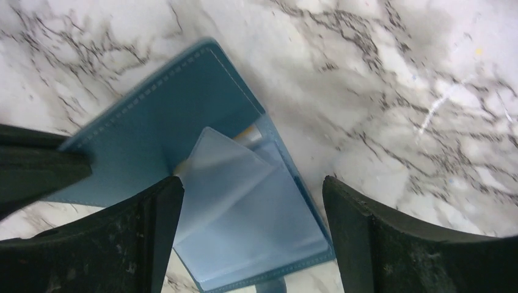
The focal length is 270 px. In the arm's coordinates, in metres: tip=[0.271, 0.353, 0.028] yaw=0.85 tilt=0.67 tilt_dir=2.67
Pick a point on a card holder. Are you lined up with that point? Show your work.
Card holder: at (195, 97)
Where the gripper would land if it went straight down: (254, 176)
Error right in the image ≈ -0.018 m
Error up in the image ≈ 0.048 m
Image right, in the arm's axes = (cos(yaw), sin(yaw)) = (cos(0.85), sin(0.85)) = (0.660, 0.751)
Image up, in the arm's axes = (-sin(yaw), cos(yaw)) = (-0.751, 0.660)
Move = error right × image right + error up × image up = -0.018 × (0.660, 0.751) + 0.048 × (-0.751, 0.660) = (-0.048, 0.018) m
New position = tip + move = (0.271, 0.353) + (-0.048, 0.018) = (0.223, 0.371) m
Length of the move = √((-0.048)² + 0.018²) = 0.051 m
Lined up (within 0.02 m)? 0.051 ≥ 0.02, so no
